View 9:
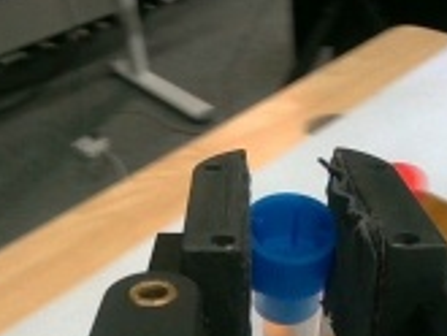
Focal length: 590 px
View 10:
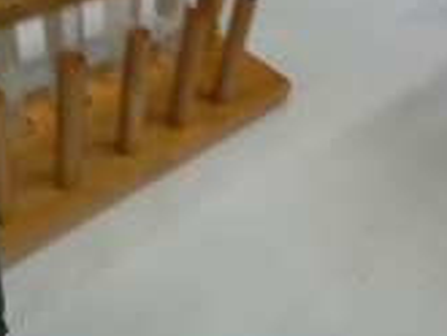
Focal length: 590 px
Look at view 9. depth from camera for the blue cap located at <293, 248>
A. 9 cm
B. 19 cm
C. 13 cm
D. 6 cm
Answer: A
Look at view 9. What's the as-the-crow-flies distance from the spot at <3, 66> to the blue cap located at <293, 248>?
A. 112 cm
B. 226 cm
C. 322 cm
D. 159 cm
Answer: B
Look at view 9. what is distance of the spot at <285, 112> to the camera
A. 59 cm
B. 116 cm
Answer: A
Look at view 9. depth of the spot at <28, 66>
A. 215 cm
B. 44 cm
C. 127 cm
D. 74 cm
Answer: A
